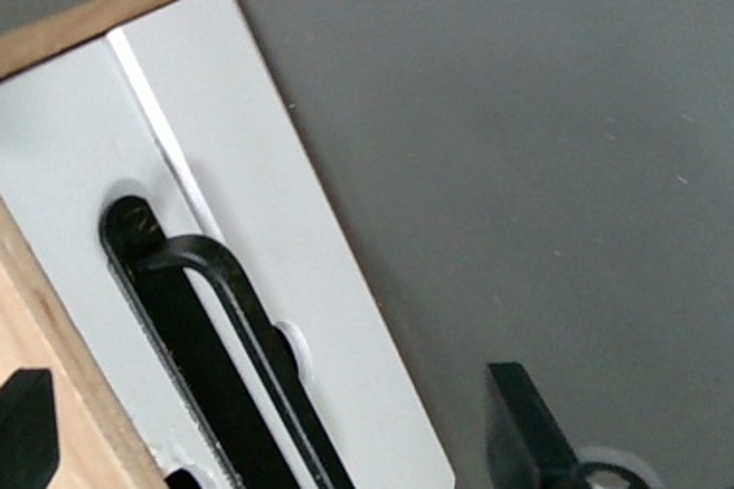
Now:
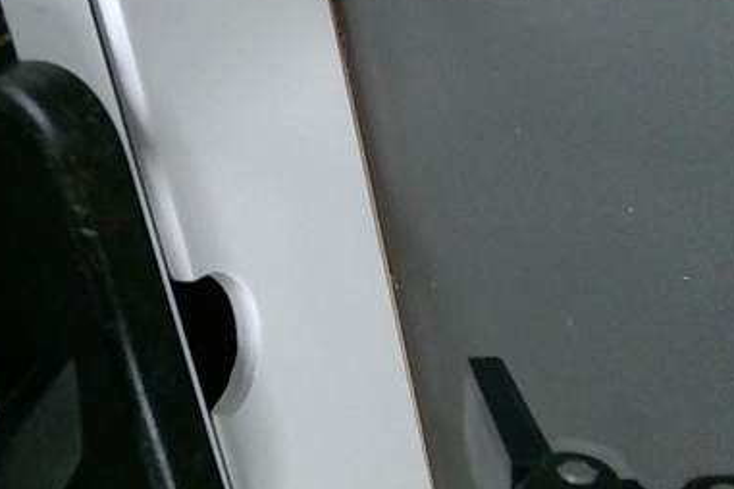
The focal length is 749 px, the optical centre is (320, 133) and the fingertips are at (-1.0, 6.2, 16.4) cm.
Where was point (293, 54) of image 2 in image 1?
[287, 176]
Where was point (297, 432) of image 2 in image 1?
[344, 408]
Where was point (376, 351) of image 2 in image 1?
[378, 349]
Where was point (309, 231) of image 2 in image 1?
[321, 283]
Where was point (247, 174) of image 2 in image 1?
[281, 258]
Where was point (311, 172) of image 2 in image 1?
[313, 245]
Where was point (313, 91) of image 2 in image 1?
[302, 194]
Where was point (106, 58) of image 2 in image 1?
[195, 215]
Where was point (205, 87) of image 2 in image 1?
[247, 214]
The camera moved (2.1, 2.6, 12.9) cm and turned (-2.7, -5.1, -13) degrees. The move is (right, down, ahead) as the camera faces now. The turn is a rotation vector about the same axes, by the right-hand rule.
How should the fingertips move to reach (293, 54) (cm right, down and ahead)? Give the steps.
Match in image 1: (287, 176)
Lens distortion: small
Corrected for the turn = (287, 176) rotated by (2.7, 5.1, 13) degrees = (348, 140)
Parallax in y = 140 − 54 = 86 px
Pixels from centre = 140 − 133 = 7 px
Depth = (focal length × move down − pixels from centre × move ahead) ÷ parallax = (749 × 2.6 − 7 × 12.9) ÷ 86 = (1947.4 − 90.3) ÷ 86 = 1857.1 ÷ 86 = 21.6 cm
Right of the camera = (x − centre x) × depth ÷ focal length = (293 − 320) × 21.6 ÷ 749 = -0.8 cm
Down from the camera = (y − centre y) × depth ÷ focal length = (54 − 133) × 21.6 ÷ 749 = -2.3 cm
Offset = (right, down, depth) − fingertips = (-0.8, -2.3, 21.6) − (-1.0, 6.2, 16.4) = (0.2, -8.5, 5.2) cm
Between the fingers? no
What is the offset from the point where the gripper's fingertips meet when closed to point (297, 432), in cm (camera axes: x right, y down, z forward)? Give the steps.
Match in image 1: (344, 408)
Lens distortion: small
Corrected for the turn = (344, 408) rotated by (2.7, 5.1, 13) degrees = (352, 376)
Parallax in y = 376 − 432 = -56 px
Pixels from centre = 376 − 133 = 243 px
Depth = (focal length × move down − pixels from centre × move ahead) ÷ parallax = (749 × 2.6 − 243 × 12.9) ÷ (-56) = (1947.4 − 3134.7) ÷ (-56) = -1187.3 ÷ (-56) = 21.2 cm
Right of the camera = (x − centre x) × depth ÷ focal length = (297 − 320) × 21.2 ÷ 749 = -0.7 cm
Down from the camera = (y − centre y) × depth ÷ focal length = (432 − 133) × 21.2 ÷ 749 = 8.5 cm
Offset = (right, down, depth) − fingertips = (-0.7, 8.5, 21.2) − (-1.0, 6.2, 16.4) = (0.3, 2.3, 4.8) cm
Between the fingers? no
